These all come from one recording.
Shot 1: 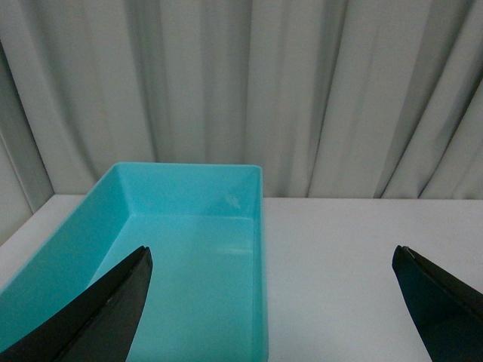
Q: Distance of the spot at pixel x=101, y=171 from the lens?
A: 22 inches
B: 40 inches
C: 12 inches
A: A
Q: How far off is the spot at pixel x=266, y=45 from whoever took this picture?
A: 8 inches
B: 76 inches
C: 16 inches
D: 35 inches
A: C
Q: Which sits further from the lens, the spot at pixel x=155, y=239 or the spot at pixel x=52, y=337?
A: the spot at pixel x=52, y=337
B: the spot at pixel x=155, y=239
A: B
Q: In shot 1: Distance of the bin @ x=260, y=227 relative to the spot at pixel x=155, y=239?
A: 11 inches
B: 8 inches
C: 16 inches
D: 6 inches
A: B
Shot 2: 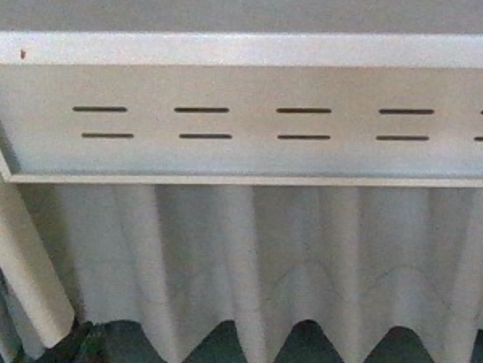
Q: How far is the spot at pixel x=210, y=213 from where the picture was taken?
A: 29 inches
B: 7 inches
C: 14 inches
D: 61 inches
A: A
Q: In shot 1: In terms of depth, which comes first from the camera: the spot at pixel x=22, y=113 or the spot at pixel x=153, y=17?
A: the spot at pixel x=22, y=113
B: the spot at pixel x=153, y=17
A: B
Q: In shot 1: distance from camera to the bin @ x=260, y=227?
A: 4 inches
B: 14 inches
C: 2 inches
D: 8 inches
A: B
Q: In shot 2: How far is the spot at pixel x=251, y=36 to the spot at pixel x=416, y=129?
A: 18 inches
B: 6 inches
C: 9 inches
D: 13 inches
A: C
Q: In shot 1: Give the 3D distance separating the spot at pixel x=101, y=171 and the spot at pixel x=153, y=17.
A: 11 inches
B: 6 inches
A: A
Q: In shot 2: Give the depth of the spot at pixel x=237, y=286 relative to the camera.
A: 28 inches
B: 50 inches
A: A
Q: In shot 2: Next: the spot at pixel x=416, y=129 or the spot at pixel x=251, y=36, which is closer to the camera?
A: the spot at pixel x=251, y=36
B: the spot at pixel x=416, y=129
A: A
